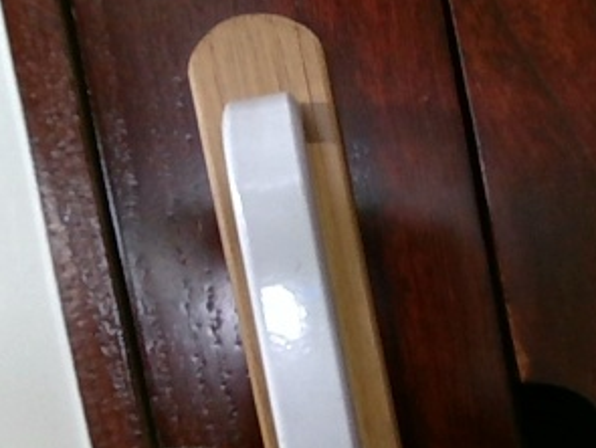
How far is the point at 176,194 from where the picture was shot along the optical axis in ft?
0.567

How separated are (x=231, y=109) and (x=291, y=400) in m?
0.053

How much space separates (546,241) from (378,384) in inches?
1.85

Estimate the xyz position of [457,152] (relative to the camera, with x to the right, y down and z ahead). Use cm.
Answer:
(3.4, -1.5, 16.6)

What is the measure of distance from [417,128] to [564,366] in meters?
0.060

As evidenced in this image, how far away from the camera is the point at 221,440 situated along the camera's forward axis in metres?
0.171

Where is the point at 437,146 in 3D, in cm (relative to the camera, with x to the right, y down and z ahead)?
(3.0, -1.6, 16.6)

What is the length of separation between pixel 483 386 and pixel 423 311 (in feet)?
0.069

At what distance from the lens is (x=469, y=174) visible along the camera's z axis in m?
0.165

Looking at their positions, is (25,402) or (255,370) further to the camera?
(25,402)

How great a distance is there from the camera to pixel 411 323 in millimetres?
166

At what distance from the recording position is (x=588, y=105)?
0.162 metres

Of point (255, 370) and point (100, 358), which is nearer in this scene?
point (255, 370)

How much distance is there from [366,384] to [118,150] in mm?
73

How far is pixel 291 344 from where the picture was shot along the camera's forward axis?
138 millimetres

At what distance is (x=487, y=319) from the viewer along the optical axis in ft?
0.538

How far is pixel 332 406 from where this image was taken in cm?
13.8

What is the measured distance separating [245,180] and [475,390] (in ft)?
0.224

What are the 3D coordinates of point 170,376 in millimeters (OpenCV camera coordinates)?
(-27, 33, 173)

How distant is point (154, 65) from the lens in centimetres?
17.3

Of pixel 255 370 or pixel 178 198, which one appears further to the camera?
pixel 178 198
